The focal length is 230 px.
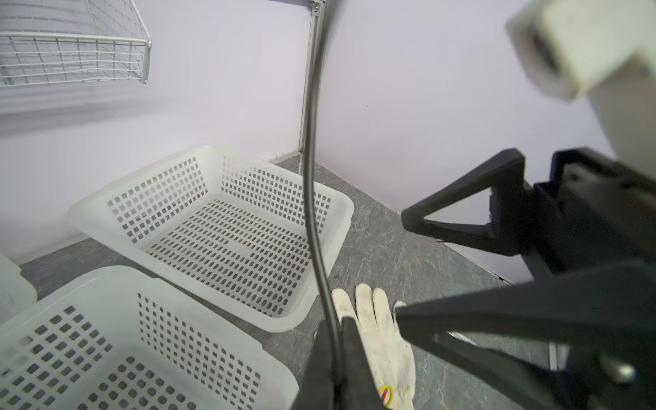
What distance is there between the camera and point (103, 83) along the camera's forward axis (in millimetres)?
356

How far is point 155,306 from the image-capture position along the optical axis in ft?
0.833

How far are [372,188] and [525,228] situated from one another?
1.815 feet

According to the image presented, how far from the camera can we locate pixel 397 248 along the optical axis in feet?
1.689

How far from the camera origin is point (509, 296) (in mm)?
77

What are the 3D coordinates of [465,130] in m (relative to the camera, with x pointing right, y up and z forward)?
(0.288, 0.144, 0.500)

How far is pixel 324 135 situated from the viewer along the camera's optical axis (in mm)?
734

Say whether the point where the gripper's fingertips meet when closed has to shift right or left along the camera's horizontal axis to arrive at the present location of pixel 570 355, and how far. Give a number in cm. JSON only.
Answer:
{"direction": "right", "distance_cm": 9.2}

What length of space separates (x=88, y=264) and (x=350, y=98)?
624 millimetres

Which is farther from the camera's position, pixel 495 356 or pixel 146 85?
pixel 146 85

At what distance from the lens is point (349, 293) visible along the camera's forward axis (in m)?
0.410

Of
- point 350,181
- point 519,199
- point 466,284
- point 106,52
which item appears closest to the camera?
point 519,199

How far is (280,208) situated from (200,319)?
271mm

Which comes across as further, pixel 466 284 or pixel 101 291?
pixel 466 284

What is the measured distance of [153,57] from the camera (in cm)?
38.6

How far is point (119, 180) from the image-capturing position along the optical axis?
35.7cm

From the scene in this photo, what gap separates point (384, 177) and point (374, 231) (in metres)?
0.185

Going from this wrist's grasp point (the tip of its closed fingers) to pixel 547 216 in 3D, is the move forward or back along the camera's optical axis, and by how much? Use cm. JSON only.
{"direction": "forward", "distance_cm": 3.4}

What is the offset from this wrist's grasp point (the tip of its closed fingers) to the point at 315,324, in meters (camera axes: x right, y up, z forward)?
(-0.025, -0.128, 0.266)

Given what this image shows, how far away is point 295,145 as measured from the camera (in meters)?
0.774

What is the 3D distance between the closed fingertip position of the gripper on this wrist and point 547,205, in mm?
133

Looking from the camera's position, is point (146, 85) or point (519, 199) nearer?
point (519, 199)

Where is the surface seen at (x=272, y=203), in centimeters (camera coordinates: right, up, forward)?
(-12.6, -0.3, 48.8)

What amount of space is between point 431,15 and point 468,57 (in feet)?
0.361

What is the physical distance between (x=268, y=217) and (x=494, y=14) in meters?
0.552

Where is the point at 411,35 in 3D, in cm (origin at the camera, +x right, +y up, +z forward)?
(17.0, 33.3, 49.4)

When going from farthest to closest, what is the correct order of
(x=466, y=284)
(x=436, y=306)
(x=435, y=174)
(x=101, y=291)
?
(x=435, y=174) > (x=466, y=284) > (x=101, y=291) > (x=436, y=306)
